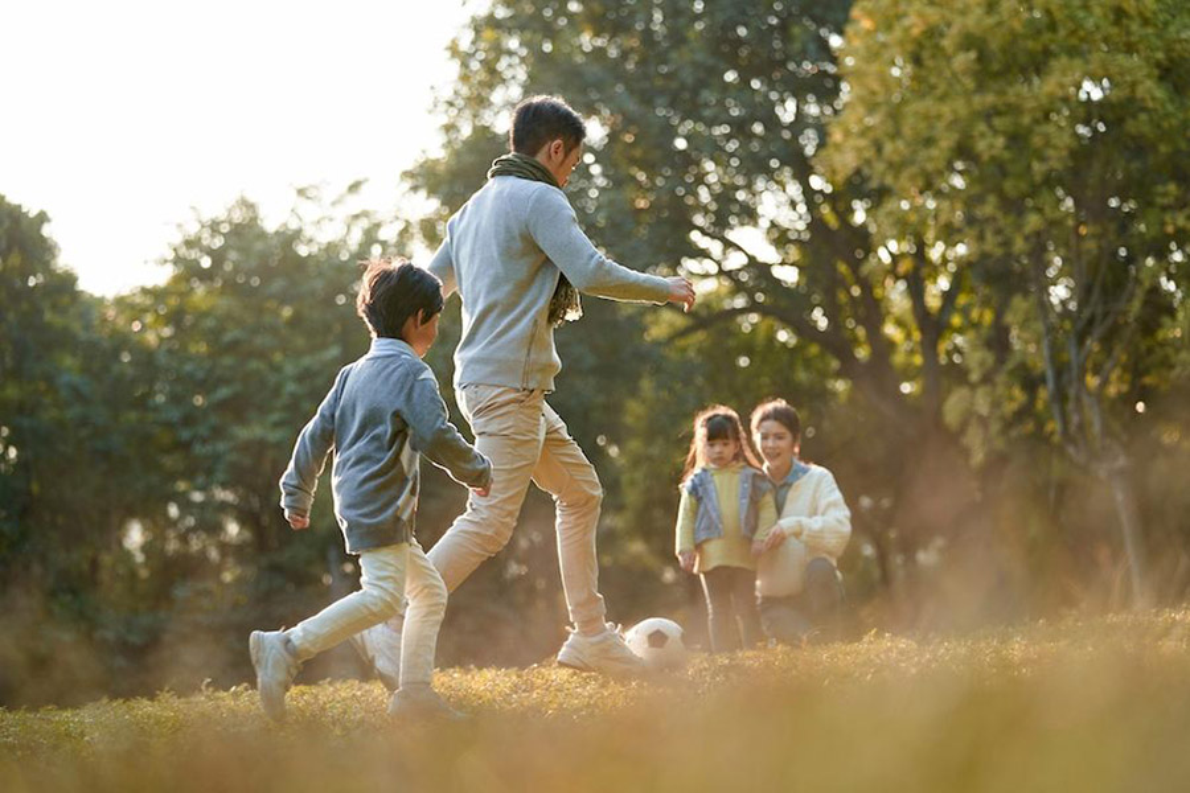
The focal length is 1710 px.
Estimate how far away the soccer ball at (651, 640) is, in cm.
798.0
